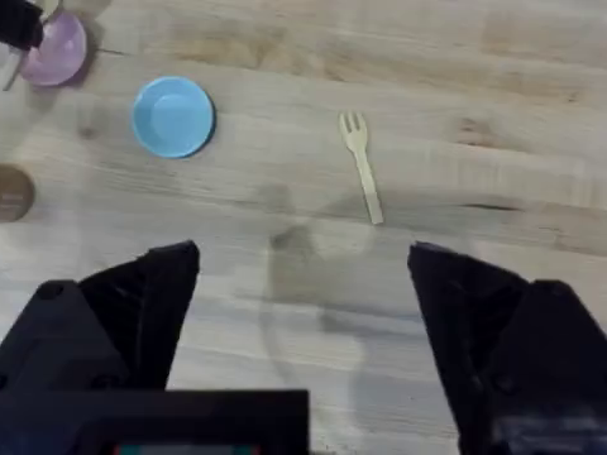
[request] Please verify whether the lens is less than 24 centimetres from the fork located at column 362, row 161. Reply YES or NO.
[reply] NO
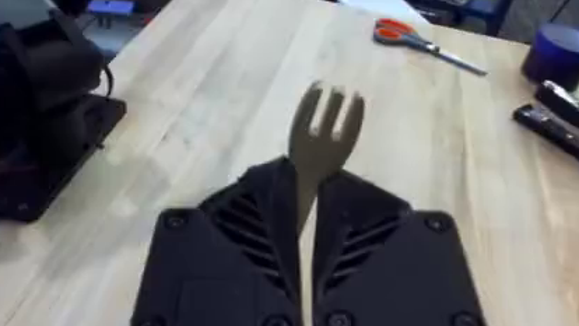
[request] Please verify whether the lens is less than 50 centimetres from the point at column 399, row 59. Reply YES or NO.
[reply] NO
